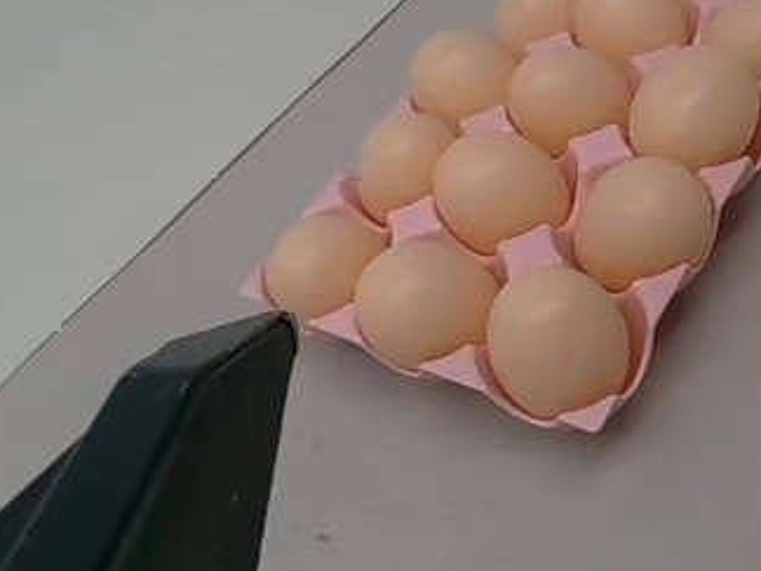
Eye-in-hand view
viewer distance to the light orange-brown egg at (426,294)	260 millimetres.
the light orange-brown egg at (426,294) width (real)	40 millimetres.
